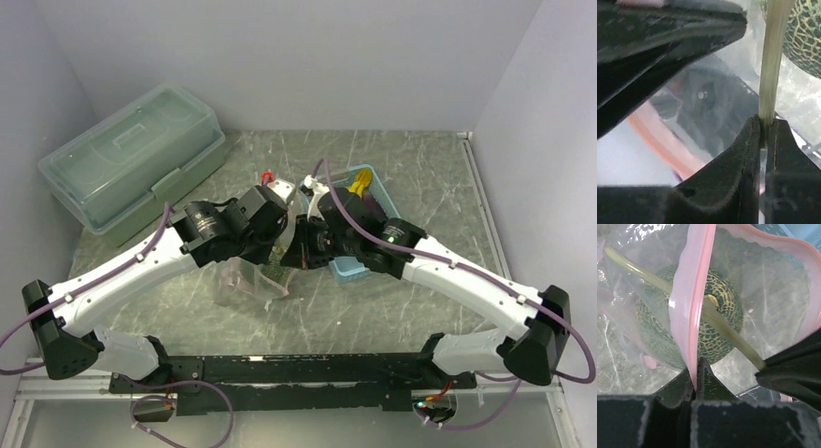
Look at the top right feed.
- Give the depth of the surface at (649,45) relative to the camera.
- 110 millimeters
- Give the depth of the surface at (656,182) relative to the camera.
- 612 millimeters
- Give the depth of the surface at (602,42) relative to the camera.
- 96 millimeters
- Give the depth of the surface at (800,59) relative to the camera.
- 189 millimeters
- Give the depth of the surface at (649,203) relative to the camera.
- 35 millimeters
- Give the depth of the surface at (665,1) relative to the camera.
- 118 millimeters
